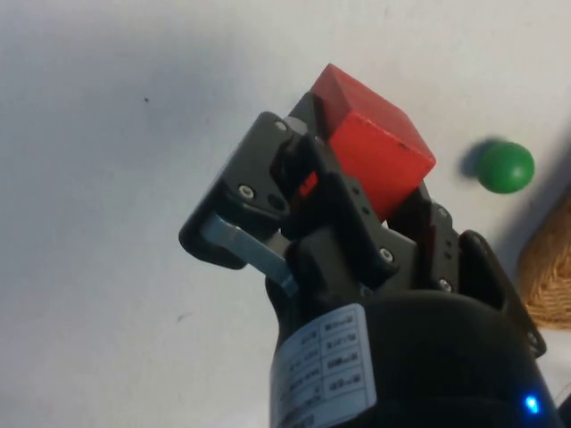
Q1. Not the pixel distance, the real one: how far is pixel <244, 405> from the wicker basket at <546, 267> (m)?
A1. ~0.353 meters

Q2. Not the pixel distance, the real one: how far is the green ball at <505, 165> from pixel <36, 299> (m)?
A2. ~0.396 meters

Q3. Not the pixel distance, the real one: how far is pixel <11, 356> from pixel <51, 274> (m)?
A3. ~0.109 meters

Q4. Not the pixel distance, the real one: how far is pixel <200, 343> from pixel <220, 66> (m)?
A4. ~0.288 meters

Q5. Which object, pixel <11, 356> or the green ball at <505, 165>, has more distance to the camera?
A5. pixel <11, 356>

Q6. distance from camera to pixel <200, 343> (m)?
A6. ~0.538 meters

